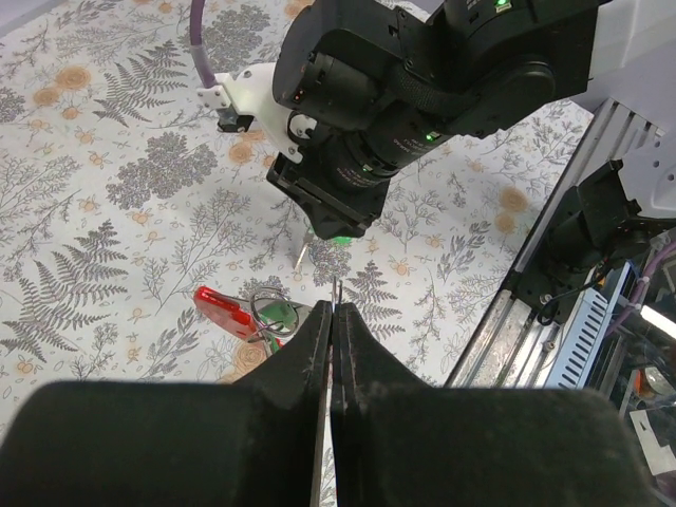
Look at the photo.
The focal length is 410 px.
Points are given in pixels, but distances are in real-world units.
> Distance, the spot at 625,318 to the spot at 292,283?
Approximately 41.4 cm.
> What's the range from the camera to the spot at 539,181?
Approximately 57.0 cm.
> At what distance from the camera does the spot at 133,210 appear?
Approximately 46.2 cm.
